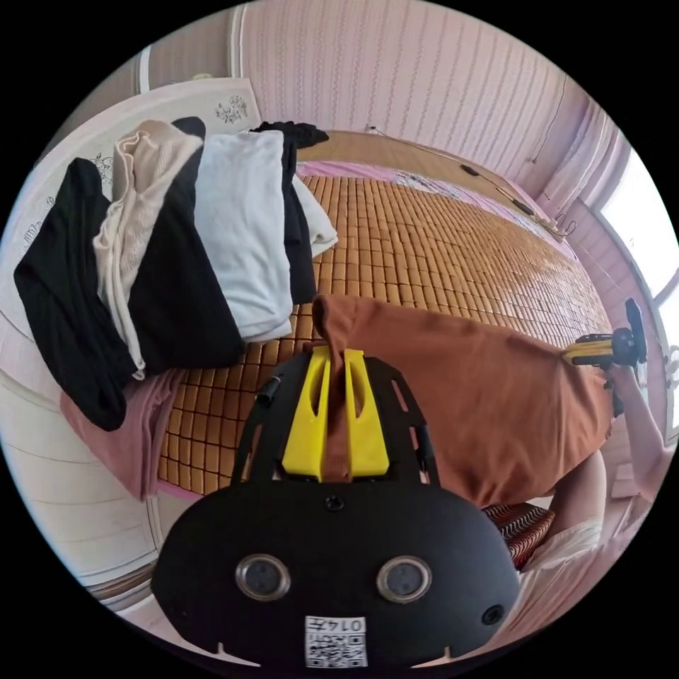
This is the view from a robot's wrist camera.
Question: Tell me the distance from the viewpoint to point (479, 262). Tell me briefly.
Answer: Roughly 39.6 cm.

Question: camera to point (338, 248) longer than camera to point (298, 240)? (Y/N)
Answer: Y

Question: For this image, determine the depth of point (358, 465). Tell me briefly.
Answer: That's 6.1 cm.

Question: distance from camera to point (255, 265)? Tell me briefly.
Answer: I'd say 17.1 cm.

